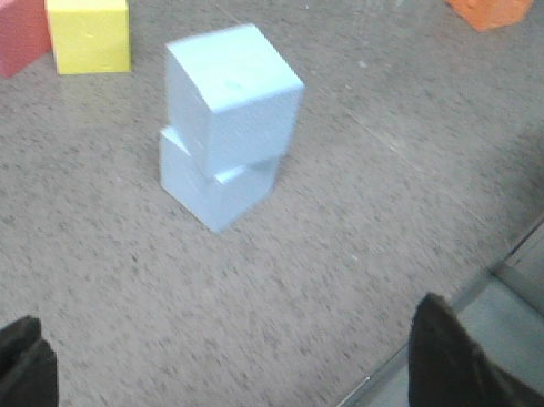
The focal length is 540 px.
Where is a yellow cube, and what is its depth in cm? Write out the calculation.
Position in the image: (89, 32)
Endpoints: (51, 37), (129, 34)
Span in pixels = sqrt((129 - 51)^2 + (37 - 34)^2) = 78 px
Physical span ≈ 6.0 cm
Distance from the camera = focal length * physical span / span in pixels = 540 * 6.0 / 78 = 41.5 cm
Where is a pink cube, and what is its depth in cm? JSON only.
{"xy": [3, 33], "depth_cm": 42.8}
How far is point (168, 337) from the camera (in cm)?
34.2
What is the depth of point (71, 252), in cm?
36.9
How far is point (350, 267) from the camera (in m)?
0.39
